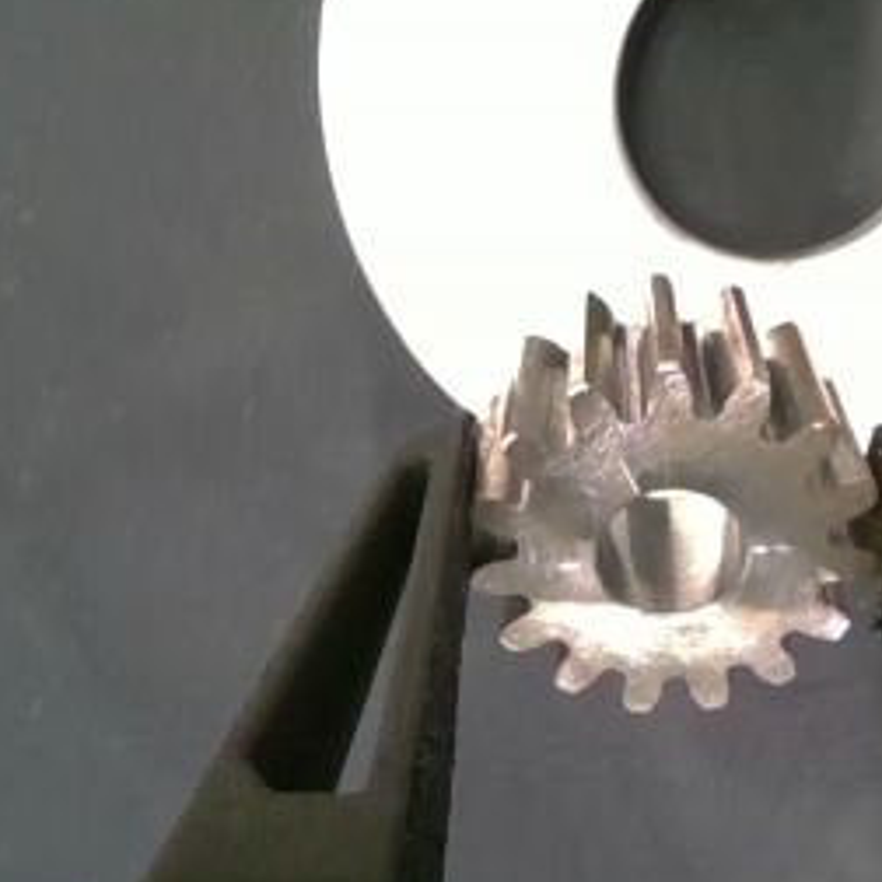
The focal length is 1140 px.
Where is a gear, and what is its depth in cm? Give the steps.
Position in the image: (680, 488)
Opposite edges: (481, 487), (873, 502)
Size in the image = sqrt((873 - 481)**2 + (502 - 487)**2) = 392 px
Physical size ~ 3.8 cm
Depth = focal length * physical size / size in the image = 1140 * 3.8 / 392 = 11.1 cm
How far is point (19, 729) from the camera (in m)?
0.222
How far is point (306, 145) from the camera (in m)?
0.180
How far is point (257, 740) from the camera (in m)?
0.080
